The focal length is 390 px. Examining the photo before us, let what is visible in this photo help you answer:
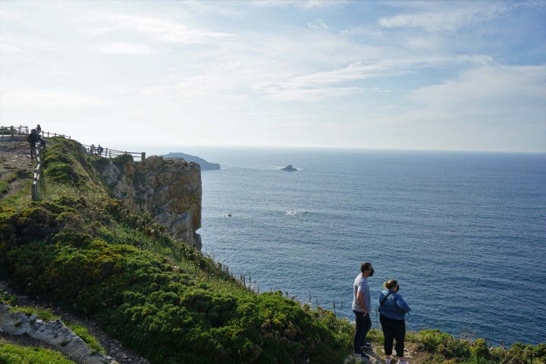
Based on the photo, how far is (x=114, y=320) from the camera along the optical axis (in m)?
12.4

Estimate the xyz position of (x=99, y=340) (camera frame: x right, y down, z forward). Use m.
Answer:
(-5.15, 4.72, 11.65)

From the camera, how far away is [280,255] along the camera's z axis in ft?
226

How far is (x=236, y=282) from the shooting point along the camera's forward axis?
18.5 m

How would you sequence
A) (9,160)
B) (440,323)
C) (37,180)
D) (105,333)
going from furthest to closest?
(440,323) → (9,160) → (37,180) → (105,333)

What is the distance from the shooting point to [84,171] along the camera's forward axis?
35.3m

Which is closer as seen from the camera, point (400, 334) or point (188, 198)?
point (400, 334)

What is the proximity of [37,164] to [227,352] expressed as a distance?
74.3ft

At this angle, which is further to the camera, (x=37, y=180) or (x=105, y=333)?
(x=37, y=180)

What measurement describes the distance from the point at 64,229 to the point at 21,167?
1765 centimetres

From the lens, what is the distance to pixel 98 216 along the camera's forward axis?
2052 centimetres

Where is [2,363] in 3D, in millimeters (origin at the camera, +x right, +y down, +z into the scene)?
(-6210, 4172, 9000)

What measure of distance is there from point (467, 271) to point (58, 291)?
204 ft

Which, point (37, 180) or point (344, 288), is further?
point (344, 288)

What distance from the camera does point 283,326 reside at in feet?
41.1

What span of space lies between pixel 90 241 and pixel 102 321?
15.2 feet

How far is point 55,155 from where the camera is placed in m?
32.7

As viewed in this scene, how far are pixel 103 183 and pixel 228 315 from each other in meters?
30.4

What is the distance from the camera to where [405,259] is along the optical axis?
67.0 meters

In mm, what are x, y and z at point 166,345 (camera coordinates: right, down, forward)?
(-3142, 4820, 11555)

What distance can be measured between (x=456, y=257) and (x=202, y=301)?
66045mm

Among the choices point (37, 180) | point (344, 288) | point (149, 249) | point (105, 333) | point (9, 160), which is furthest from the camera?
point (344, 288)

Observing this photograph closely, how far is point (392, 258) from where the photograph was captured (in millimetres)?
67562
